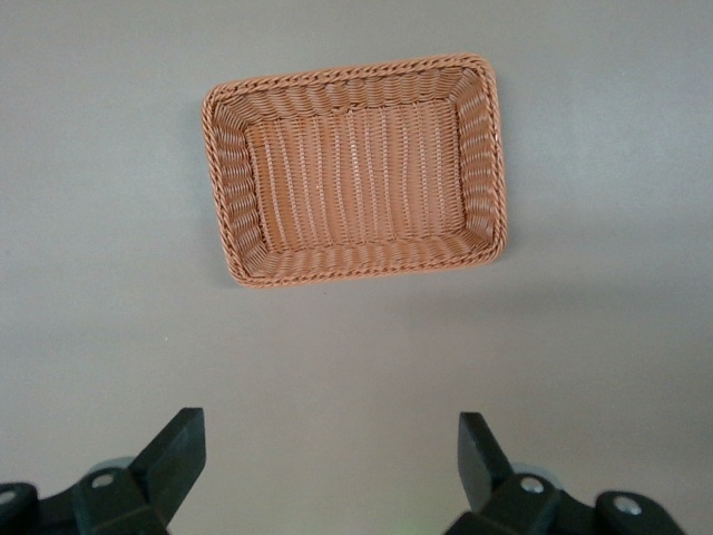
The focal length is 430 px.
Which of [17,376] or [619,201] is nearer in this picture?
[619,201]

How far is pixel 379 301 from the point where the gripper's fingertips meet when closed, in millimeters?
441

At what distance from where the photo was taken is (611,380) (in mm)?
618

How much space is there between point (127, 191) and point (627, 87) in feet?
2.205

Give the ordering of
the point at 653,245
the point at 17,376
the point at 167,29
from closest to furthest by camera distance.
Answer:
the point at 167,29
the point at 653,245
the point at 17,376

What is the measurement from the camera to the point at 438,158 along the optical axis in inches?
22.14

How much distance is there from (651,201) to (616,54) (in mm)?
195

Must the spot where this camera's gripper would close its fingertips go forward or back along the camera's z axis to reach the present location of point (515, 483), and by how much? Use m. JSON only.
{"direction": "back", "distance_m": 0.058}

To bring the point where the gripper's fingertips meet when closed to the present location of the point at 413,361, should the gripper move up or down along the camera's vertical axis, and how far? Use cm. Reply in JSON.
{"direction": "down", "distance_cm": 6.5}

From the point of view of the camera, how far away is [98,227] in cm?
59.2

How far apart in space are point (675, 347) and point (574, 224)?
23.5 centimetres

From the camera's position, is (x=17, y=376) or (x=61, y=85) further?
(x=17, y=376)

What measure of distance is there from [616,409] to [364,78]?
0.577 metres

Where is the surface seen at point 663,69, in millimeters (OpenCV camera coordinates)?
(386, -258, 545)

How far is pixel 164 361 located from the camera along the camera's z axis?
0.624 m

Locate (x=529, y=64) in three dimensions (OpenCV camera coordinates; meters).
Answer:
(0.216, -0.265, 0.546)

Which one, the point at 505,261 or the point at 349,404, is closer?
the point at 505,261

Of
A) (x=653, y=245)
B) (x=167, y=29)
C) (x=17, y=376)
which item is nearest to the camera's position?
(x=167, y=29)

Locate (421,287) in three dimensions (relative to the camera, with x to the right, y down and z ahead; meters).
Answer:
(0.085, 0.020, 0.599)

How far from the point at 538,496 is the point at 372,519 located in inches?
25.75

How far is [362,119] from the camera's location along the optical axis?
1.829 ft

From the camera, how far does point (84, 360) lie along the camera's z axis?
2.051ft

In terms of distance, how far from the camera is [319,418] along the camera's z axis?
63.6 centimetres

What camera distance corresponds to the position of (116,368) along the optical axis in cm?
62.7

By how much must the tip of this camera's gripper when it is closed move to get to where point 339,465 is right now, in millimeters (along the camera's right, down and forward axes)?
(-21, 228, 484)

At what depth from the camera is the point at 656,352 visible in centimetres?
61.0

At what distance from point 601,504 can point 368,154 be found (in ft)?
1.682
